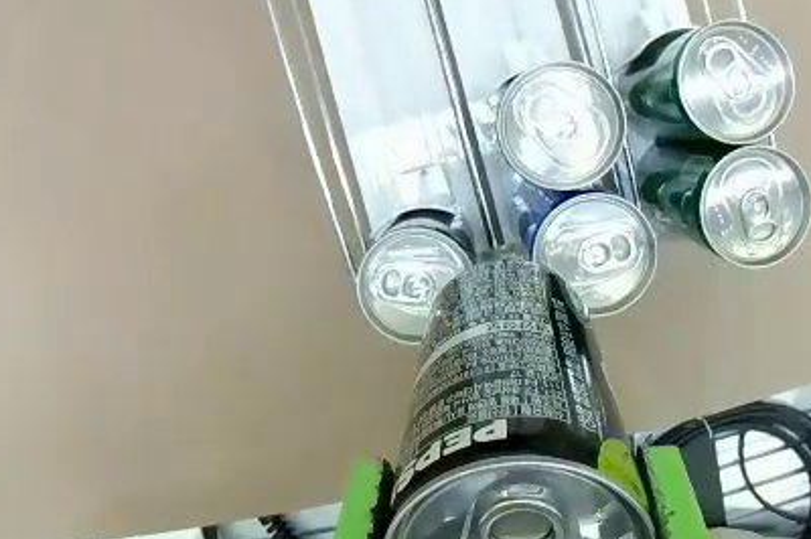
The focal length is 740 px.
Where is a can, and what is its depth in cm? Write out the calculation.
Location: (558, 112)
Edges: (497, 132), (624, 120)
Span in pixels = √((624 - 497)² + (132 - 120)²) = 128 px
Actual span ≈ 5.1 cm
Depth = focal length × actual span / span in pixels = 740 × 5.1 / 128 = 29.5 cm
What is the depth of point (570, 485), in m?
0.120
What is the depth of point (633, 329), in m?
0.453
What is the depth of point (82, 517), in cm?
49.2
